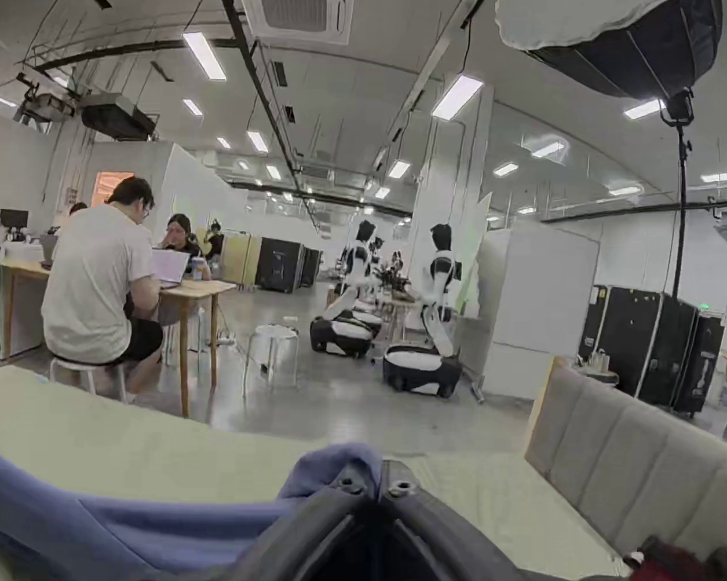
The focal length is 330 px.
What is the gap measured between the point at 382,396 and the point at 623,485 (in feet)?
7.341

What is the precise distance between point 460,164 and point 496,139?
1.665 meters

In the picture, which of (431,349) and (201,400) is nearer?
(201,400)

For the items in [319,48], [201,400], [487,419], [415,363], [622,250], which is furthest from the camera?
[622,250]

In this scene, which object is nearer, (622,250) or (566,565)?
(566,565)

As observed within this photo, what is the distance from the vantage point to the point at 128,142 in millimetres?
5595

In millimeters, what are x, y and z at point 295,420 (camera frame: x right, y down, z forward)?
(-451, 830, 1990)

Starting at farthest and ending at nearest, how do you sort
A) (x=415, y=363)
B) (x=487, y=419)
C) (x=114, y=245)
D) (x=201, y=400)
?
(x=415, y=363) > (x=487, y=419) > (x=201, y=400) > (x=114, y=245)

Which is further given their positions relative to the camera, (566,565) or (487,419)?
(487,419)

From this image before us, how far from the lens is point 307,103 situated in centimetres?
705.4

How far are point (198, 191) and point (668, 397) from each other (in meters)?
9.453

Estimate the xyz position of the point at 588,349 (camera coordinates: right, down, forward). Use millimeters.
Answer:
(3035, 740, 3725)

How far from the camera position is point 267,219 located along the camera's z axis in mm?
7798

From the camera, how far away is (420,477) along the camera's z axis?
2.605ft

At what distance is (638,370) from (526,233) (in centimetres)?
210.0

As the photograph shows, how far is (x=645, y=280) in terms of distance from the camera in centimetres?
505.5

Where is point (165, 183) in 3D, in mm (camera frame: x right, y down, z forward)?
(-4016, -2240, 5791)

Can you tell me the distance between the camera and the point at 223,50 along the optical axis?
15.913ft

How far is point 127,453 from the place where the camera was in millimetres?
615

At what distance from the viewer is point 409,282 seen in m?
2.718

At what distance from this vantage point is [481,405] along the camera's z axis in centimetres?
273.4

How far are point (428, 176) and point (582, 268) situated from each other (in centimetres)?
364.3

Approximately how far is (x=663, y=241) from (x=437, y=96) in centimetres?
541.2
